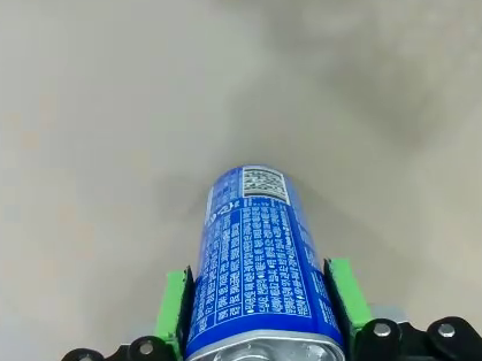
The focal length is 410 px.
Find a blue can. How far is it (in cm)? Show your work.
Pixel: (259, 259)
Opposite edges: (193, 295), (328, 295)
Span in the image = 328 - 193 = 135 px
Real span ~ 4.5 cm
Distance from the camera = focal length * real span / span in the image = 410 * 4.5 / 135 = 13.7 cm
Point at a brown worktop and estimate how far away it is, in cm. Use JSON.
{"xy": [47, 104], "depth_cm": 23.2}
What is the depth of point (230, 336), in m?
0.11
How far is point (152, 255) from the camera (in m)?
0.25
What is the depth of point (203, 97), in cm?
22.8
